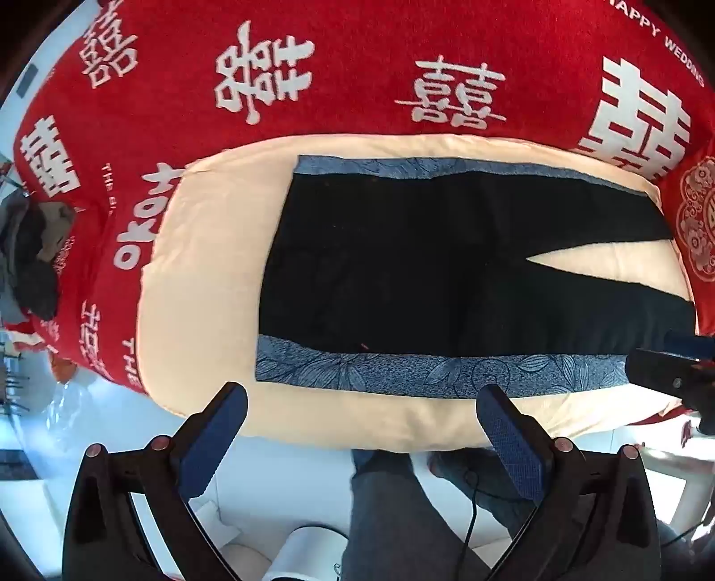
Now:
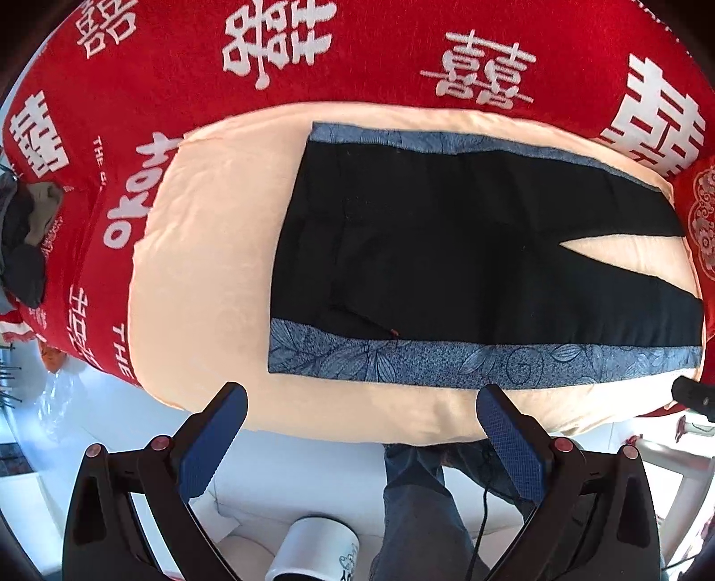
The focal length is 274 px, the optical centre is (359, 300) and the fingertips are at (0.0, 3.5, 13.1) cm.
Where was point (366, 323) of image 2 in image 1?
[339, 339]
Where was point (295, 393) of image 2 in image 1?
[278, 399]
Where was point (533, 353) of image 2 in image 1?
[498, 364]
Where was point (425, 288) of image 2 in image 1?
[393, 307]
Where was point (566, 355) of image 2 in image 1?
[534, 365]
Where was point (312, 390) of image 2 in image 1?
[293, 397]
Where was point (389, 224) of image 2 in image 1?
[363, 249]
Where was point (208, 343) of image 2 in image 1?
[206, 356]
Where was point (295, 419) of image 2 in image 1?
[279, 423]
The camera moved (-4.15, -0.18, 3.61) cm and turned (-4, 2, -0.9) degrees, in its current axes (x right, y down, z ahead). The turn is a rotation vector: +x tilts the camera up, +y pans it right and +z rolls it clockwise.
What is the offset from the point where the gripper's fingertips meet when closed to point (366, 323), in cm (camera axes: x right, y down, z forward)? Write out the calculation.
Same point in image 1: (339, 339)
Lens distortion: small
With the camera's turn undone = (339, 339) rotated by (4, -2, 0.9) degrees = (329, 319)
Disparity in x = 329 - 366 = -37 px
Pixels from centre = 329 - 359 = -30 px
Depth = (focal length × move right - pixels from centre × move ahead) / disparity = (274 × (-4.15) - (-30) × 3.61) / (-37) = (-1137.1 - (-108.3)) / (-37) = -1028.8 / (-37) = 27.8 cm
Right of the camera = (x - centre x) × depth / focal length = (366 - 359) × 27.8 / 274 = 0.7 cm
Down from the camera = (y - centre y) × depth / focal length = (323 - 300) × 27.8 / 274 = 2.3 cm
Offset = (right, down, depth) - fingertips = (0.7, 2.3, 27.8) - (0.0, 3.5, 13.1) = (0.7, -1.2, 14.7) cm
Is that point where the fingertips would close? no
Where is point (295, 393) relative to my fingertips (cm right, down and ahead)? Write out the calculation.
Same point in image 1: (278, 399)
Lens distortion: too large to triangulate
Estimated depth ≈ 29.9 cm
Right of the camera ≈ -7.5 cm
Down from the camera ≈ 10.8 cm
Offset = (right, down, depth) - fingertips = (-7.5, 10.8, 29.9) - (0.0, 3.5, 13.1) = (-7.5, 7.3, 16.8) cm
Is that point where the fingertips would close? no
